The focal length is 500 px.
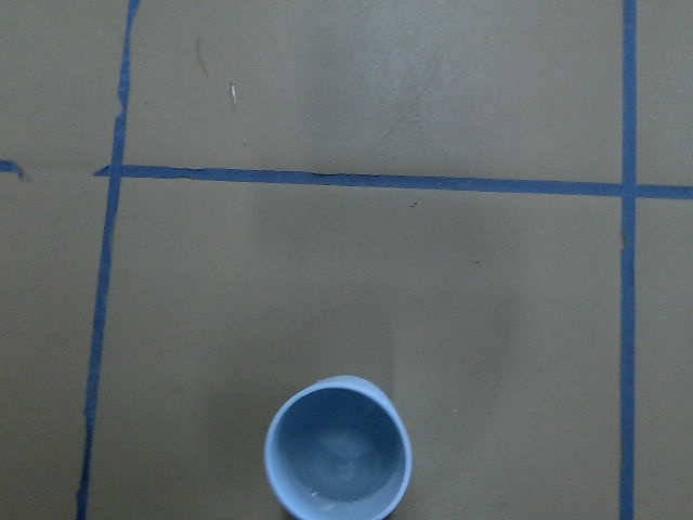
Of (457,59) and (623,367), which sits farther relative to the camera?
(457,59)

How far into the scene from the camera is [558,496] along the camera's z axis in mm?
358

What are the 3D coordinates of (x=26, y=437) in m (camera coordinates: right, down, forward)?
(-0.251, 0.139, 0.389)

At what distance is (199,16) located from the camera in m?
0.412

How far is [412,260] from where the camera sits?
1.248ft

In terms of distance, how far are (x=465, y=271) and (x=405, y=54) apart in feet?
0.581

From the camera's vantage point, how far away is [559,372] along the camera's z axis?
0.366 m

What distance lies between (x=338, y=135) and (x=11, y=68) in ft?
0.934

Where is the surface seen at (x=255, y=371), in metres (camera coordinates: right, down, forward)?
(-0.071, 0.086, 0.381)

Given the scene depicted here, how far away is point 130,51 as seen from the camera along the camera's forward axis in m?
0.413

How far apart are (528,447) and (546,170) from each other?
0.674 ft

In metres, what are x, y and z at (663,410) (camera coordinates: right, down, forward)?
(0.226, 0.109, 0.358)

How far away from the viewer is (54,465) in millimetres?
385

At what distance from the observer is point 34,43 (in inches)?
16.55

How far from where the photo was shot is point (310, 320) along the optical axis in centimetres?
38.2

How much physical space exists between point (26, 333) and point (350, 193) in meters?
0.280

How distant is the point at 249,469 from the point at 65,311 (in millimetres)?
191

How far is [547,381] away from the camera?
1.199 ft

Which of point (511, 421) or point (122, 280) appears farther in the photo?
point (122, 280)

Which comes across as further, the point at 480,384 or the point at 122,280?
the point at 122,280

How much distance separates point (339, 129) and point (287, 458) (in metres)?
0.242
